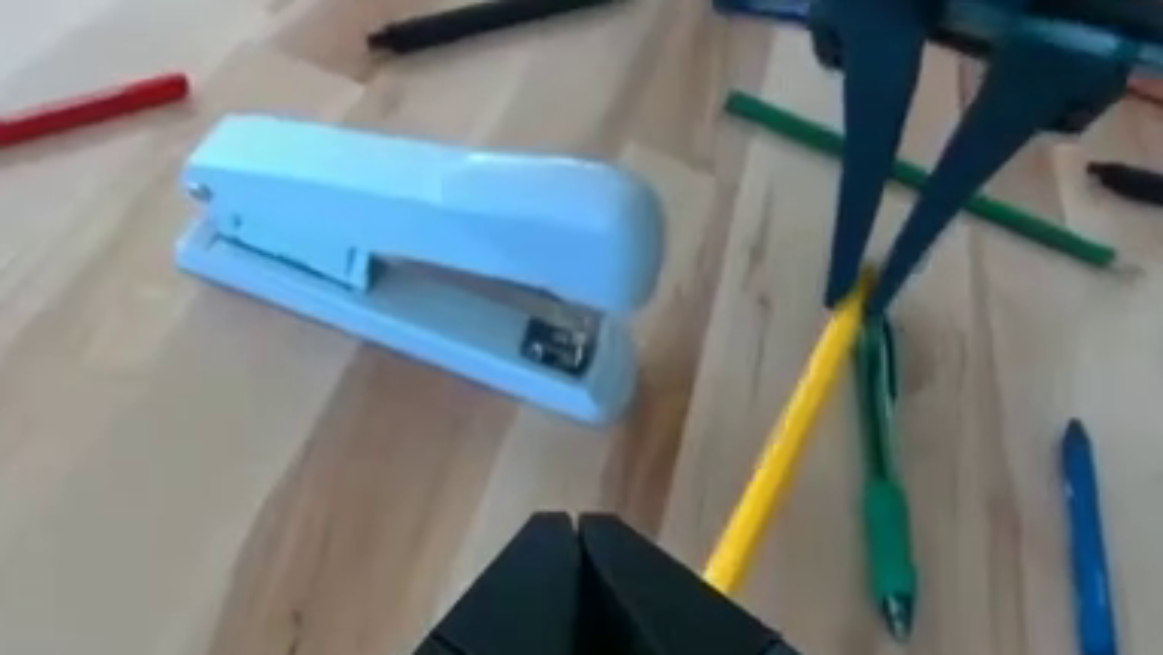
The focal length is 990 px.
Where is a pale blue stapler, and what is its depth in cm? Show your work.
Pixel: (464, 251)
Edges: (206, 208), (641, 302)
Size in pixels = sqrt((641 - 206)^2 + (302 - 208)^2) = 445 px
Physical size: about 11.0 cm
Depth = focal length * physical size / size in pixels = 990 * 11.0 / 445 = 24.5 cm
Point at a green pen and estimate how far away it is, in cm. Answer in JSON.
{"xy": [875, 354], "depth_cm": 29.8}
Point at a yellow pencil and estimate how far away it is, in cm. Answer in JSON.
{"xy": [753, 510], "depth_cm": 24.9}
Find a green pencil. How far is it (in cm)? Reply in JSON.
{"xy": [774, 120], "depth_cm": 38.0}
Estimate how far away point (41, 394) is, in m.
0.22
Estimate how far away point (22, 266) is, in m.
0.24
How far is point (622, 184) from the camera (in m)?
0.23
